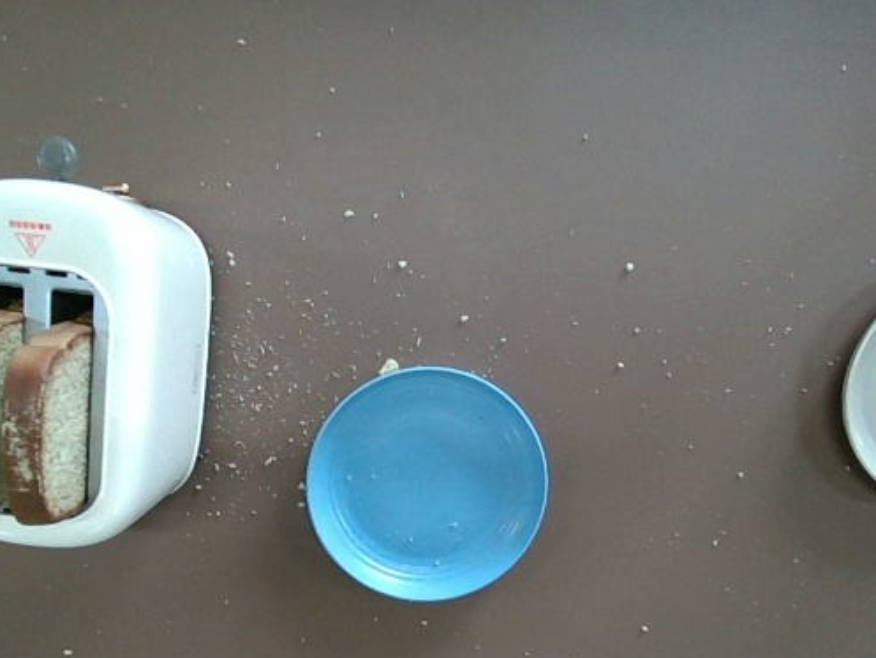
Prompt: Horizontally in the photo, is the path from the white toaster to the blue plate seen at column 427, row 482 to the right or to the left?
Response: Right.

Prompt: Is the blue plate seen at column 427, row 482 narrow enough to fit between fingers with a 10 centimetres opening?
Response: No.

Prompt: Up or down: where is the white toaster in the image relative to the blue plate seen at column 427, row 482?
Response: Up.

